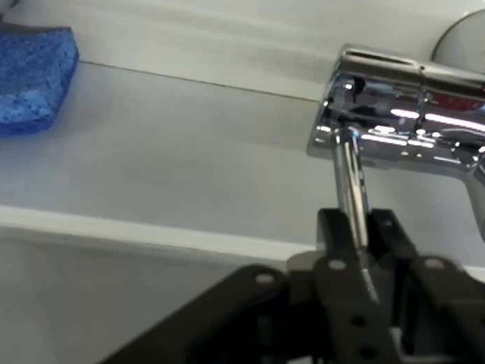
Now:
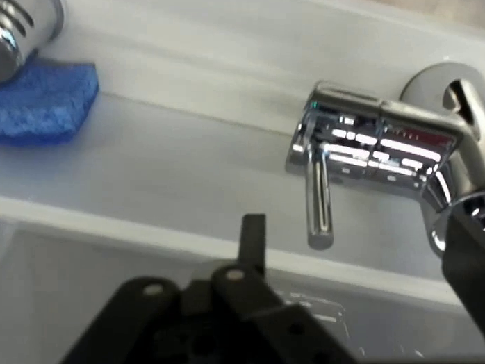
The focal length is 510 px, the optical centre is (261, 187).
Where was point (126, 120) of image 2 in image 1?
[113, 94]
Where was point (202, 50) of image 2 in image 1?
[198, 6]
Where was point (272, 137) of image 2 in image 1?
[288, 104]
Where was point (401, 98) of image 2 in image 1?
[436, 52]
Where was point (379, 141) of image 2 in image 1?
[421, 116]
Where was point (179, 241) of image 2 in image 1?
[187, 241]
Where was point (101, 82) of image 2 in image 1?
[80, 49]
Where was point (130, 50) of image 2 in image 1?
[112, 10]
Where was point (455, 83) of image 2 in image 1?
out of view
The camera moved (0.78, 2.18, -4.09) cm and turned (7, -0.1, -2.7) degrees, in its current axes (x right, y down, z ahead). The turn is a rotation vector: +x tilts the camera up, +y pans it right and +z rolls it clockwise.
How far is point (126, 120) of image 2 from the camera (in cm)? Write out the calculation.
Same point in image 1: (113, 94)
Lens distortion: small
Corrected for the turn = (113, 94) rotated by (-7, 0.1, 2.7) degrees = (119, 151)
Shift in y = 151 - 120 = 31 px
Pixels from centre = 151 - 187 = -36 px
Depth = (focal length · move down - pixels from centre · move ahead) / shift = (510 · 2.18 - (-36) · (-4.09)) / 31 = (1111.8 - 147.24) / 31 = 964.56 / 31 = 31.1 cm
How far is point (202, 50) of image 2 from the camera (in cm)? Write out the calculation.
Same point in image 1: (198, 6)
Lens distortion: small
Corrected for the turn = (198, 6) rotated by (-7, 0.1, 2.7) degrees = (208, 71)
Shift in y = 71 - 50 = 21 px
Pixels from centre = 71 - 187 = -116 px
Depth = (focal length · move down - pixels from centre · move ahead) / shift = (510 · 2.18 - (-116) · (-4.09)) / 21 = (1111.8 - 474.44) / 21 = 637.36 / 21 = 30.4 cm
